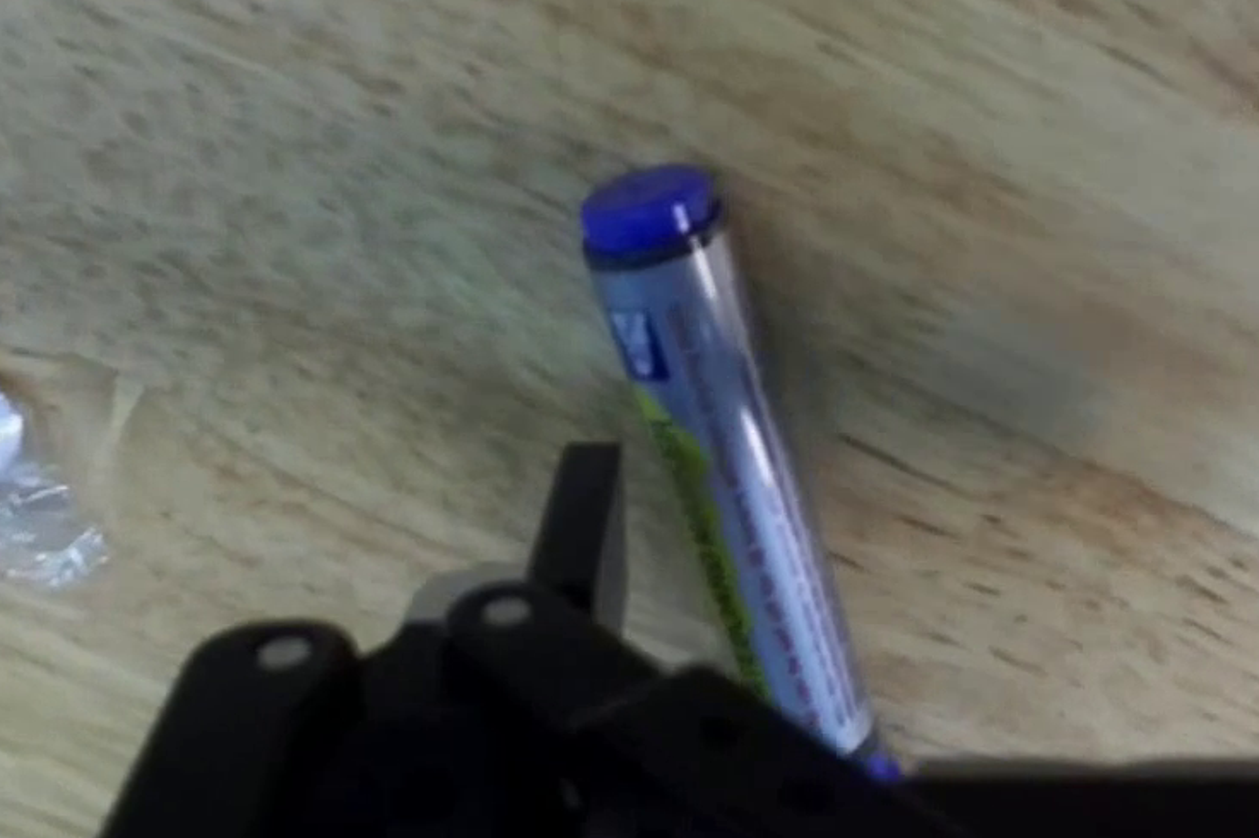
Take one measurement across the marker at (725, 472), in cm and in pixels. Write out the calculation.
Real size: about 1.5 cm
Edges: (675, 487), (787, 455)
Apparent size = sqrt((787 - 675)^2 + (487 - 455)^2) = 116 px
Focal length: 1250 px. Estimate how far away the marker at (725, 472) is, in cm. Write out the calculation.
Depth = focal length * real size / apparent size = 1250 * 1.5 / 116 = 16.2 cm
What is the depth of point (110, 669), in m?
0.213
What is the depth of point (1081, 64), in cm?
15.3
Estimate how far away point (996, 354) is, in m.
0.171
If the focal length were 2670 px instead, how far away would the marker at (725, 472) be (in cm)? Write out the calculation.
Depth = focal length * real size / apparent size = 2670 * 1.5 / 116 = 34.5 cm
